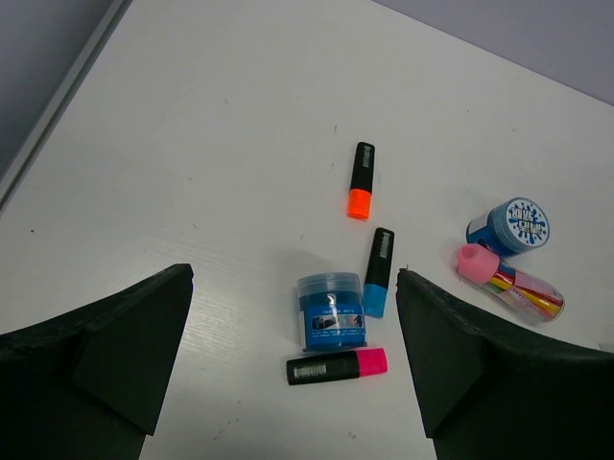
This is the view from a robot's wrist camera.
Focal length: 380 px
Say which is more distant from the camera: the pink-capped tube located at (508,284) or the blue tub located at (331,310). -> the pink-capped tube
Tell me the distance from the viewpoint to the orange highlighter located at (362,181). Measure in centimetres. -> 45.7 cm
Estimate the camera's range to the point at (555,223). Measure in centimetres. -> 53.6 cm
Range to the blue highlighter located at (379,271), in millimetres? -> 424 mm
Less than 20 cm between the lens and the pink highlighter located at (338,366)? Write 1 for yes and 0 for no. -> 0
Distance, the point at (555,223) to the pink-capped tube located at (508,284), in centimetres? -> 17.3 cm
